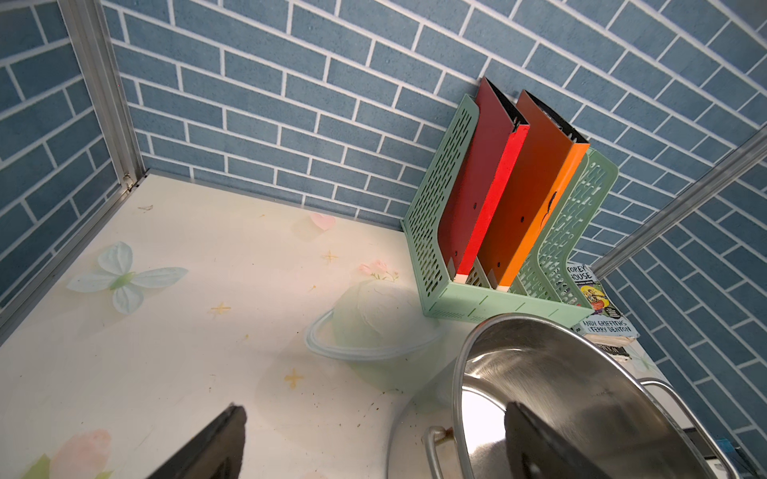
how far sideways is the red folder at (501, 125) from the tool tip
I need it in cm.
It comes to 15.3 cm right.
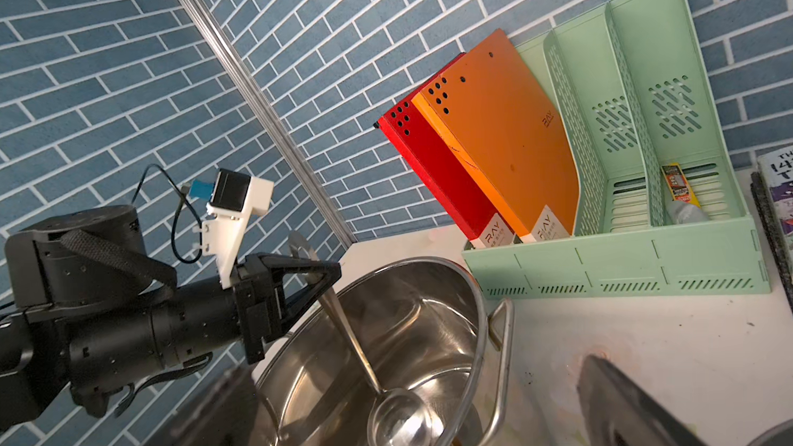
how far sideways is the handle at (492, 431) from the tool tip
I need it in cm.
It comes to 5.2 cm right.
